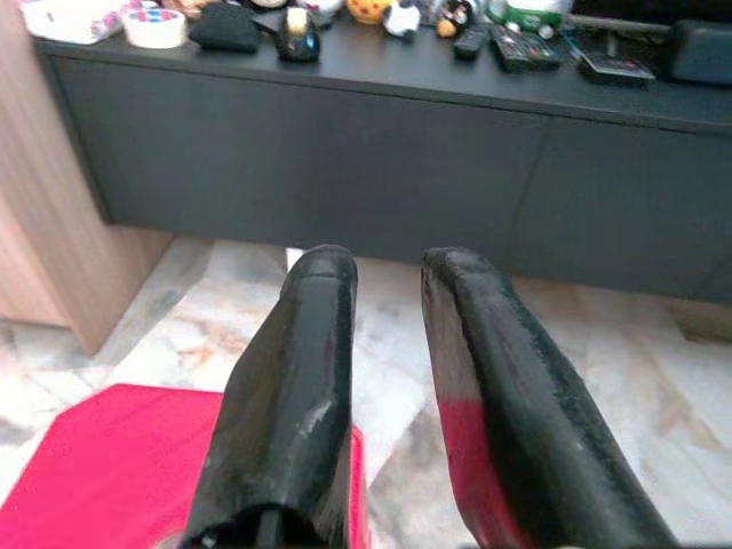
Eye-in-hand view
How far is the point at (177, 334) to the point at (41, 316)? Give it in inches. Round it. 10 in.
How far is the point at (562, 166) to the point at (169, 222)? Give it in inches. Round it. 27 in.
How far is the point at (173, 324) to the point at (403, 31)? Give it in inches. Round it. 30 in.
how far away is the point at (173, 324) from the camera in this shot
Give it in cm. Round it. 103 cm.
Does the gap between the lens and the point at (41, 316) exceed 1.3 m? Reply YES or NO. NO.
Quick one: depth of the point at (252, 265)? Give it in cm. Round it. 120 cm.
